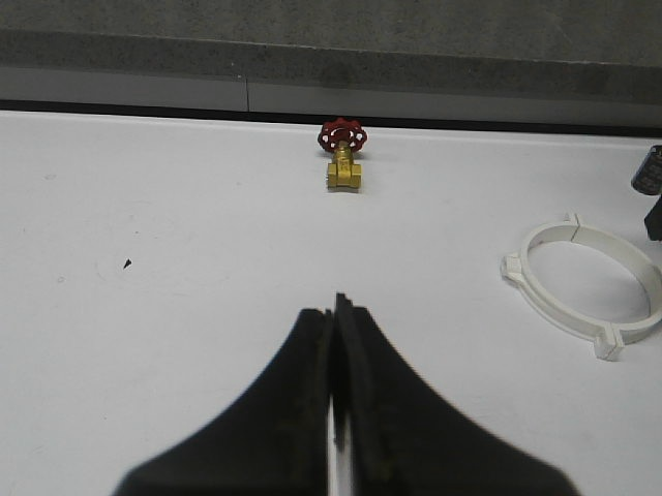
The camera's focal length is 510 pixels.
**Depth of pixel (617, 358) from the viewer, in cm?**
It's about 38.9 cm away.

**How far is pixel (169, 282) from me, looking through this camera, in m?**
It's about 0.415 m away.

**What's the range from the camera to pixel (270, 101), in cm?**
The depth is 58.0 cm.

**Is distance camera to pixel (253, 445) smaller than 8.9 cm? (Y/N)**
Y

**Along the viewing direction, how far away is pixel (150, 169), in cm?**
Maybe 51.6 cm.

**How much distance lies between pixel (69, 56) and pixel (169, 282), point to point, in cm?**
Roughly 28.9 cm.

